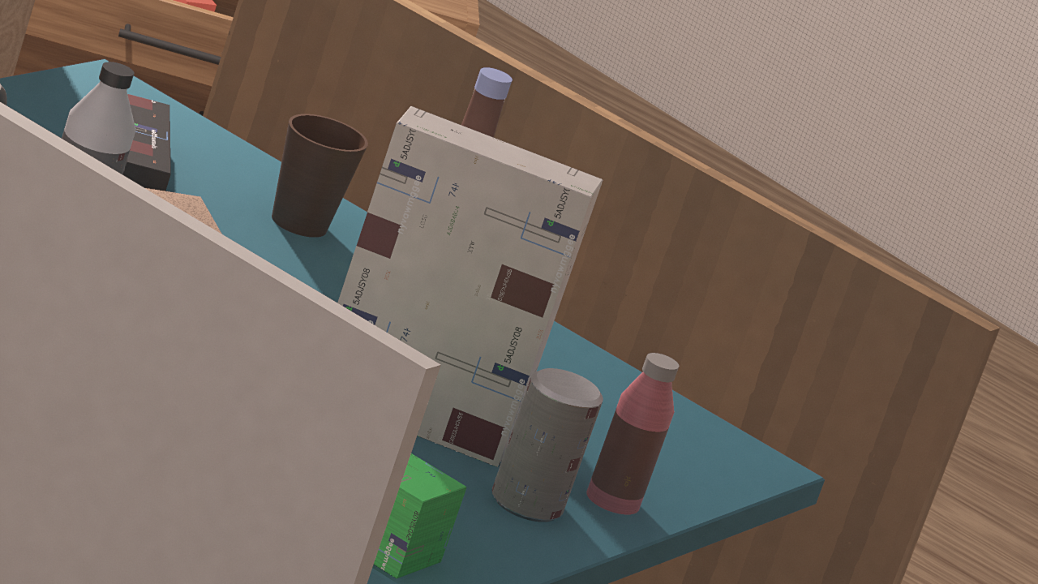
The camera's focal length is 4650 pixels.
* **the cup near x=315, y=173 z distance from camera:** 446cm.
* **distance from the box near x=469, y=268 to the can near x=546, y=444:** 18cm.
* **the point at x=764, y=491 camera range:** 429cm.
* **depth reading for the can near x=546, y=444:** 404cm.
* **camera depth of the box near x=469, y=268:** 410cm.
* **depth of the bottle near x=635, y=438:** 412cm.
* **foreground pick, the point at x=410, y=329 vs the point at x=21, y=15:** The point at x=410, y=329.
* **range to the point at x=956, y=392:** 453cm.
